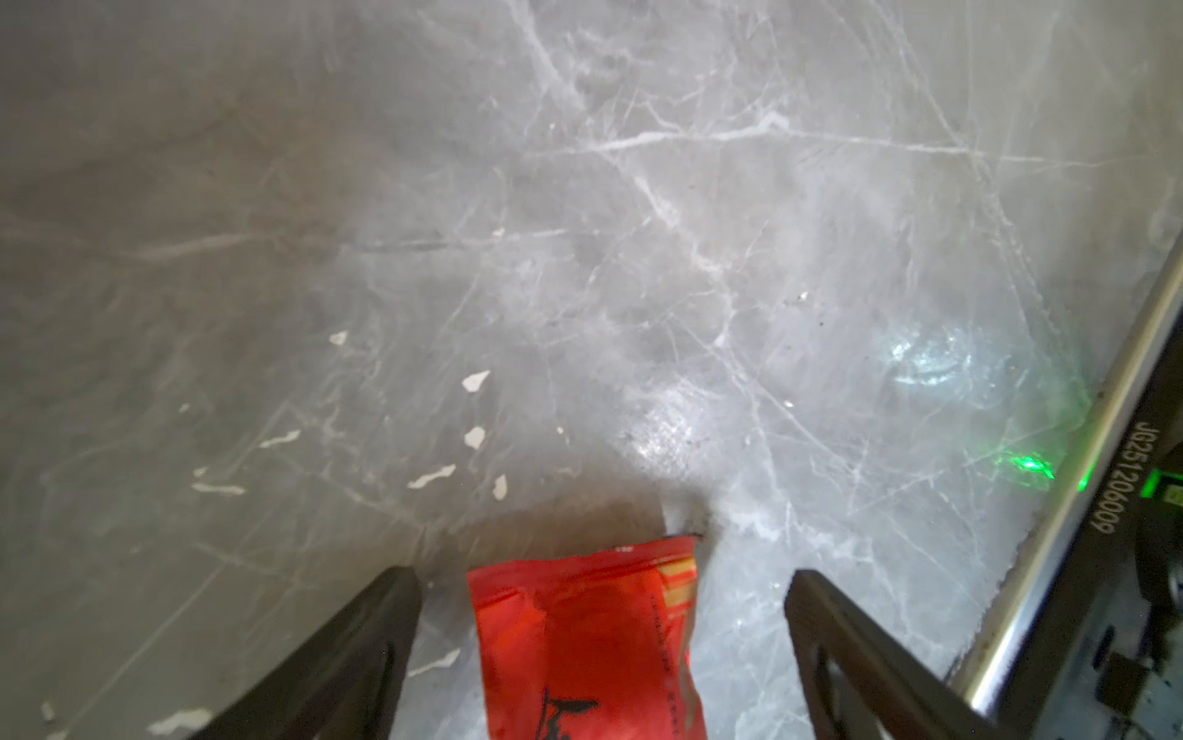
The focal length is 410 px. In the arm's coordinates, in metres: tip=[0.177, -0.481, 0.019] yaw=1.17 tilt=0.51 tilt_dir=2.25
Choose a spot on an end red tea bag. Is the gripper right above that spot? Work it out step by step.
End red tea bag: pixel (585, 625)
Spot straight below the gripper: (594, 592)
Offset right in the image ~ -0.002 m
Offset up in the image ~ -0.006 m
Image right, in the arm's axes = (cos(yaw), sin(yaw)) = (cos(1.17), sin(1.17)) = (0.390, 0.921)
Image up, in the arm's axes = (-sin(yaw), cos(yaw)) = (-0.921, 0.390)
Move = offset right * image right + offset up * image up = -0.002 * (0.390, 0.921) + (-0.006) * (-0.921, 0.390) = (0.005, -0.004) m
Goal = tip + move = (0.177, -0.481) + (0.005, -0.004) = (0.182, -0.485) m
Length of the move = sqrt(0.005**2 + (-0.004)**2) = 0.006 m
Lined up (within 0.02 m)? 0.006 < 0.02, so yes
